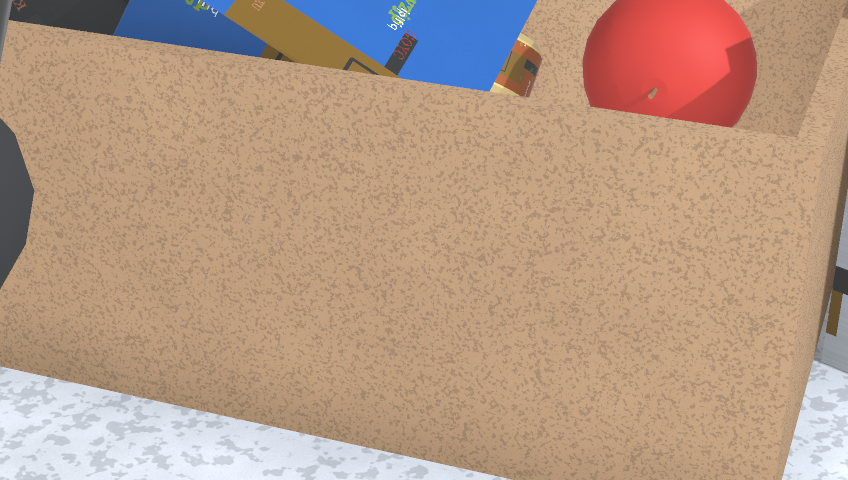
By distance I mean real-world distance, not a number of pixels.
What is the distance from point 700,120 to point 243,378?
0.805ft

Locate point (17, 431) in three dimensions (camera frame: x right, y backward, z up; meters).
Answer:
(-0.179, -0.705, -0.084)

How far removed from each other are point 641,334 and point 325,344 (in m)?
0.14

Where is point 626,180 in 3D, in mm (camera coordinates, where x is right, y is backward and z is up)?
(76, -601, 22)

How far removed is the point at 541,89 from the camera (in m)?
0.92

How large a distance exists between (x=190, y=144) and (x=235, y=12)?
0.188 feet

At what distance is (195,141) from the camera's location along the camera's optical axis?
0.66 metres

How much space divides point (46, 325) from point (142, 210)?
87 millimetres

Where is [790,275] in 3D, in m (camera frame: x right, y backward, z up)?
(0.136, -0.596, -0.013)

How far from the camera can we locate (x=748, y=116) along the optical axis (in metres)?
0.88

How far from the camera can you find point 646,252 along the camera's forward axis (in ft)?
2.01

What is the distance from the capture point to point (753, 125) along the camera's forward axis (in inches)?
34.79

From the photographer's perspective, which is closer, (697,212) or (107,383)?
(697,212)

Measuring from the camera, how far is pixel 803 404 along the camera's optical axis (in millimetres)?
736

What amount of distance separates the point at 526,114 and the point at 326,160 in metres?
0.09

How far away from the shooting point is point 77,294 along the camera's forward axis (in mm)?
717

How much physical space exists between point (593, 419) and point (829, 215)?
0.14 meters

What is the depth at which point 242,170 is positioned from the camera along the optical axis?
2.159ft

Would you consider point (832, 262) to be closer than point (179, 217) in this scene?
No

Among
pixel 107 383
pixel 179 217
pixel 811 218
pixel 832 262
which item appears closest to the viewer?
pixel 811 218

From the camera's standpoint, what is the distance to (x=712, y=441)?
2.095ft

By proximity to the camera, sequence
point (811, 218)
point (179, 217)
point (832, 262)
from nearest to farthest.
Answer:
1. point (811, 218)
2. point (179, 217)
3. point (832, 262)

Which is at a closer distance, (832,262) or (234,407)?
(234,407)
